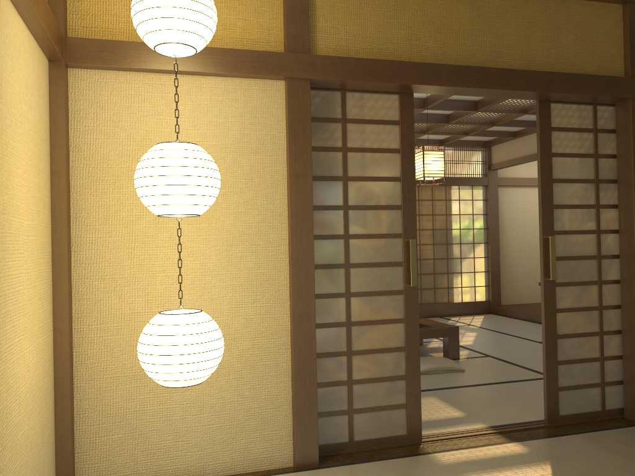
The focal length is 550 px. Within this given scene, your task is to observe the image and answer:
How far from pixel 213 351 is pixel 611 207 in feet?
10.2

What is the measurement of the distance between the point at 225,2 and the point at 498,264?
25.0 ft

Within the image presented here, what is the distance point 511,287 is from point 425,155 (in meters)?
5.47

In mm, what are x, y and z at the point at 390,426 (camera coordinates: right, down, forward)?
(459, 1190, 3466)

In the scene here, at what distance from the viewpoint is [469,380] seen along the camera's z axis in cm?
497

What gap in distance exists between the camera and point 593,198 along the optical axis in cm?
391

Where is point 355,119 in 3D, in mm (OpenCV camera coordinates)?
(234, -741, 3433)

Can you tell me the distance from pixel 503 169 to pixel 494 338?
3.72 meters

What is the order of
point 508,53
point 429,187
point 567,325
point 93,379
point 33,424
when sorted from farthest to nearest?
1. point 429,187
2. point 567,325
3. point 508,53
4. point 93,379
5. point 33,424

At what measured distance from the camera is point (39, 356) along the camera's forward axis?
8.07 ft

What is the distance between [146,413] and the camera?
296cm

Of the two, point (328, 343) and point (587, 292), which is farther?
point (587, 292)

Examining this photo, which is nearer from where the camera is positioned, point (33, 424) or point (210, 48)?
point (33, 424)

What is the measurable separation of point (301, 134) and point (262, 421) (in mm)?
1652

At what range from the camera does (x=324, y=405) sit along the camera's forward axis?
3.35 m

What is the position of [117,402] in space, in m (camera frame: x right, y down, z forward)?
(-1.06, 0.87, 2.92)

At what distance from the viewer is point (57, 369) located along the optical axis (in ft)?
9.03

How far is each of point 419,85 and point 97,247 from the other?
2.09m

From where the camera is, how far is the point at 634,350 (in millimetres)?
3797

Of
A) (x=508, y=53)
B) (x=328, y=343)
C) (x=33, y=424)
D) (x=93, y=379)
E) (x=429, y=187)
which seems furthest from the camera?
(x=429, y=187)

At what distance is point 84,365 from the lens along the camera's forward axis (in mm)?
2878

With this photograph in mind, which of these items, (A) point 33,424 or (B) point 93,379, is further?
(B) point 93,379

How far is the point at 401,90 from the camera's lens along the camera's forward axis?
3462mm
